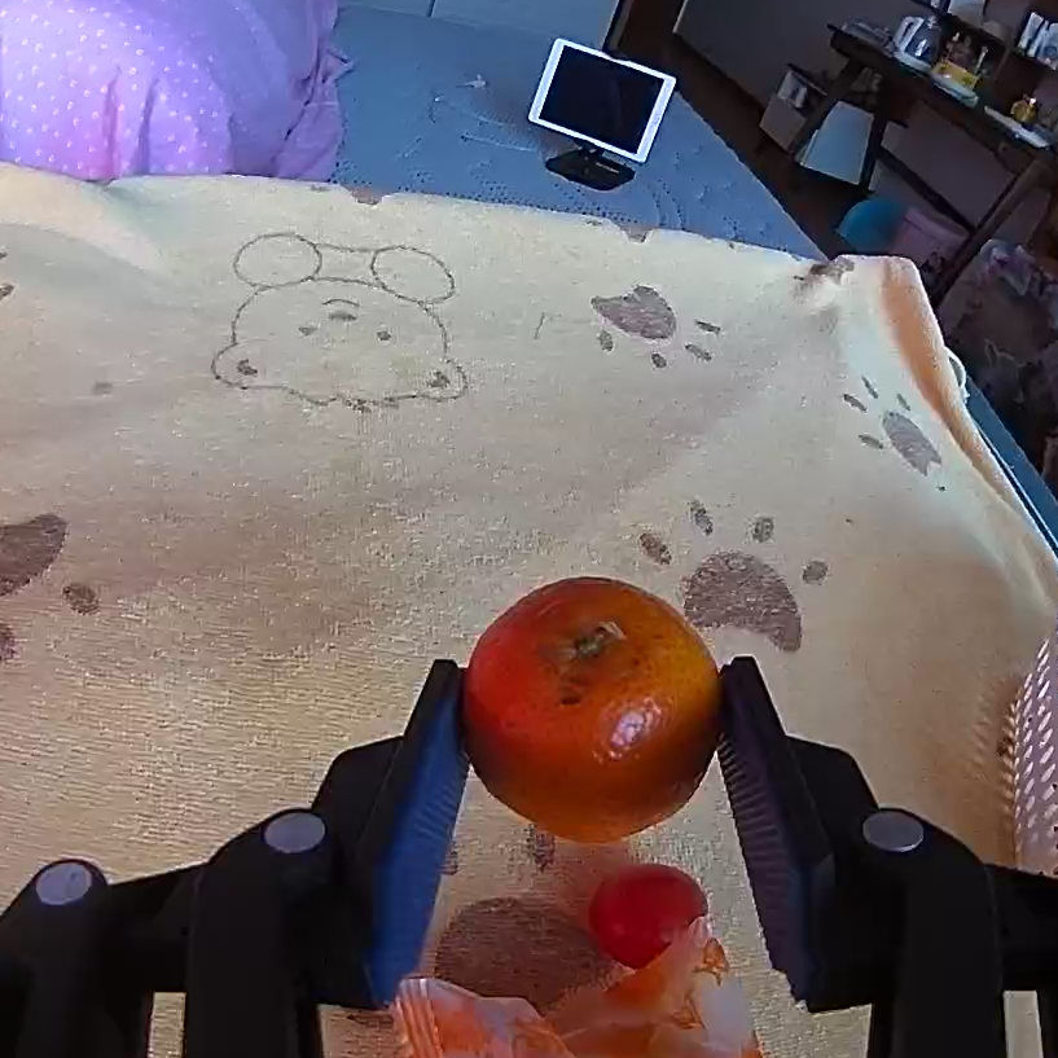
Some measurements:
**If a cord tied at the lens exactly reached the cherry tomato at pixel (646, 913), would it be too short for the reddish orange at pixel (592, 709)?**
No

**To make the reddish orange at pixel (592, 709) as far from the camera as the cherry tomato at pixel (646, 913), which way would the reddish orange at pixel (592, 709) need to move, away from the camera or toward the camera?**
Away from the camera

